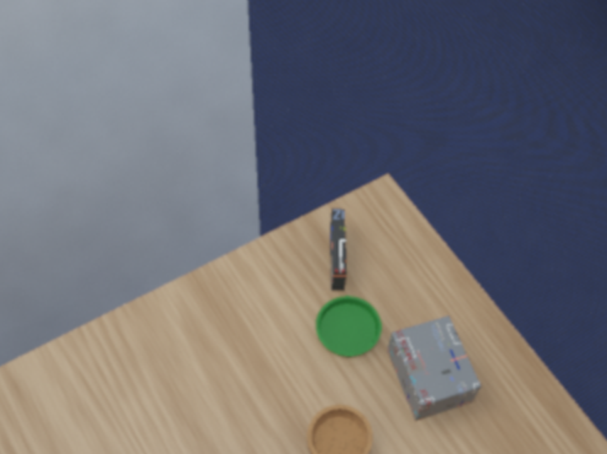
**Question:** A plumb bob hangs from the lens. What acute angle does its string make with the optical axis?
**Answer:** 33 deg

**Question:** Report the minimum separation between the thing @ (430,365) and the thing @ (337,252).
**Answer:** 8.3cm

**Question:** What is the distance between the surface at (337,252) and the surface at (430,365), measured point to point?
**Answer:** 16.0cm

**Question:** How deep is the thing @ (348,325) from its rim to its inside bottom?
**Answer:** 0.8cm

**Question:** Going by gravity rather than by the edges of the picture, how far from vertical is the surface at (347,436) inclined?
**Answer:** 90 deg

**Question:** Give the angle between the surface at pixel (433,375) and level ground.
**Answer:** 0 deg

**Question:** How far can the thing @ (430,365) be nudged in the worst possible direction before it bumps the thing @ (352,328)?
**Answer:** 1.2cm

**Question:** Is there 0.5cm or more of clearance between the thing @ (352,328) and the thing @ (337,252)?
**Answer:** Yes

